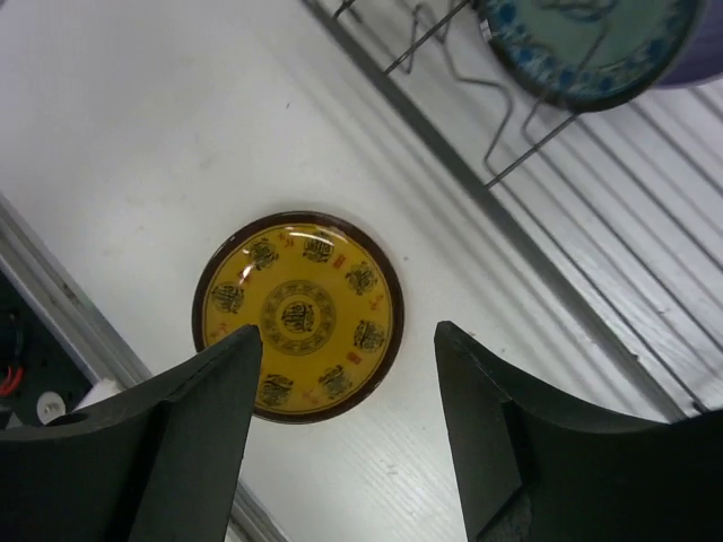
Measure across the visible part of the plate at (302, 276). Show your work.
Actual size ≈ 15.3 cm
Opposite edges: (233, 236), (371, 390)
Size in pixels = √((371 - 233)² + (390 - 236)²) = 207 px
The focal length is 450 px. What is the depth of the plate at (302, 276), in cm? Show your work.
Depth = focal length × actual size / size in pixels = 450 × 15.3 / 207 = 33.3 cm
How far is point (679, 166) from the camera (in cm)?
28.3
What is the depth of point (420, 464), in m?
0.314
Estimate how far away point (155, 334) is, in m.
0.370
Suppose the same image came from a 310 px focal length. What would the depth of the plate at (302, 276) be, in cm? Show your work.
Depth = focal length × actual size / size in pixels = 310 × 15.3 / 207 = 22.9 cm
